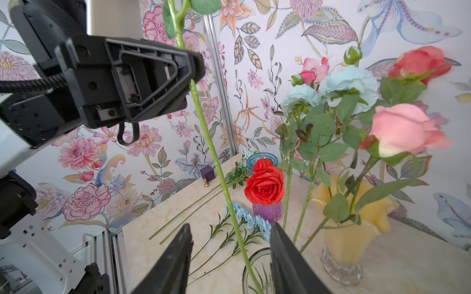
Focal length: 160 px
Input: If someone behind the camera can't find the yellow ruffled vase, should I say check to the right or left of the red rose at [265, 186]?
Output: right
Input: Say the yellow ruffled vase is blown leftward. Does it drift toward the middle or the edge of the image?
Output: the middle
